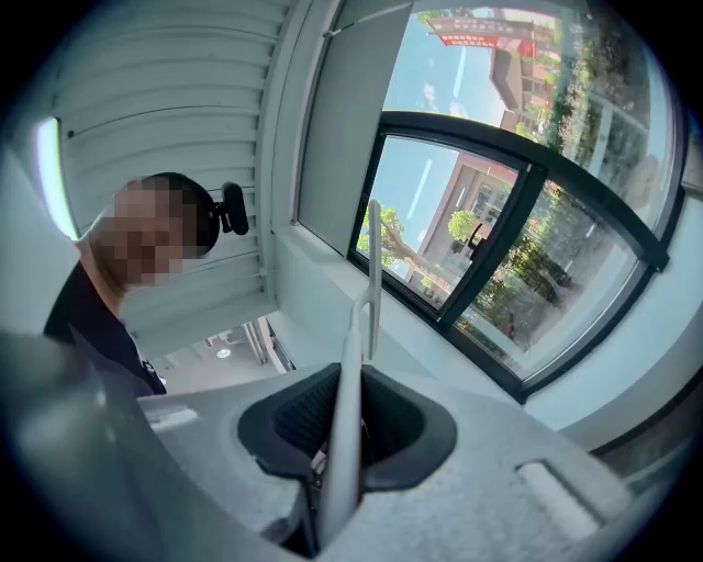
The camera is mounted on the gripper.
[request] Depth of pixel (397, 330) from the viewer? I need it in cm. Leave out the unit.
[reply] 75.9
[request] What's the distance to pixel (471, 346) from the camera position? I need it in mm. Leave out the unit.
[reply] 710
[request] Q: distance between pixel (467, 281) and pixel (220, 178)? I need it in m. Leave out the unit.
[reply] 1.883
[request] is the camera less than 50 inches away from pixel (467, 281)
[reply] yes
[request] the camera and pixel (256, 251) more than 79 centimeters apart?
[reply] yes
